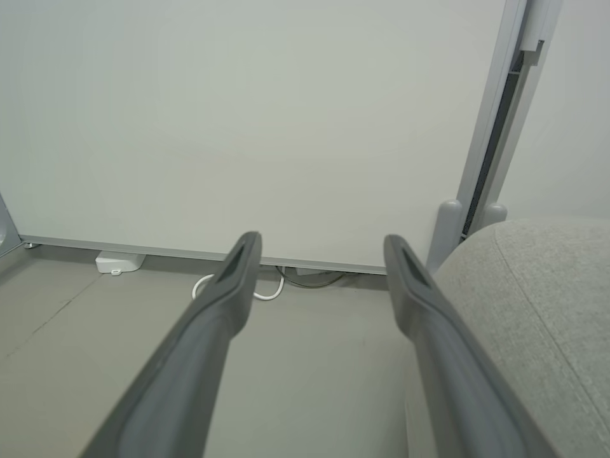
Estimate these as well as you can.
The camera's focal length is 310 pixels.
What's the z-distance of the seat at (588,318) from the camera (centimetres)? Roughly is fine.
16 centimeters.
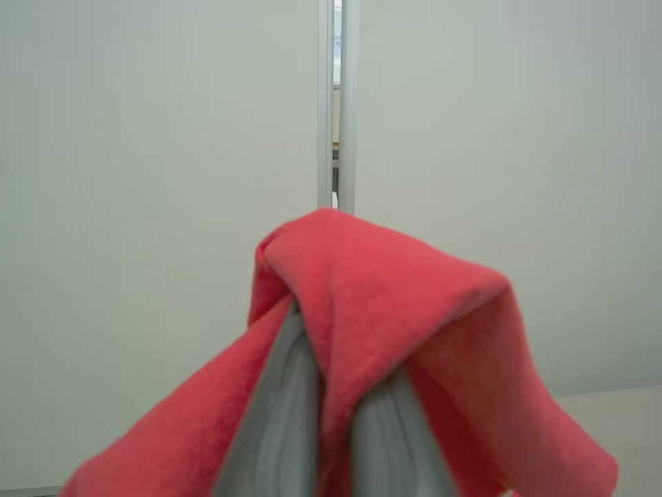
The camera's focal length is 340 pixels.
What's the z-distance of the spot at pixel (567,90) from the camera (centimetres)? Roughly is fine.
72 centimeters.
